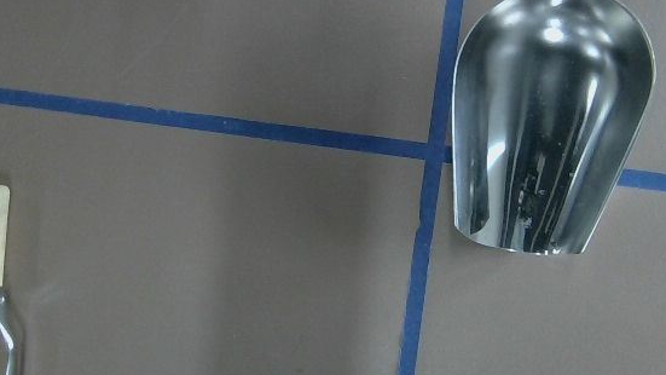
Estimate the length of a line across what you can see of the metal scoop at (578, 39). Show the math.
Physical span ~ 8.5 cm
Edge pixels: (486, 13), (654, 62)
Span in pixels = sqrt((654 - 486)**2 + (62 - 13)**2) = 175 px
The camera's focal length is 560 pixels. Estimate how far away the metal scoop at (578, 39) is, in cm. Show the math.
Distance from the camera = focal length * physical span / span in pixels = 560 * 8.5 / 175 = 27.2 cm
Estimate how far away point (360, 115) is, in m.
0.330
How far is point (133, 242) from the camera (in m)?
0.343
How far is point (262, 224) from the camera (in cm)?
33.5
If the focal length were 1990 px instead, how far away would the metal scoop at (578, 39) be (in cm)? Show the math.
Distance from the camera = focal length * physical span / span in pixels = 1990 * 8.5 / 175 = 96.7 cm
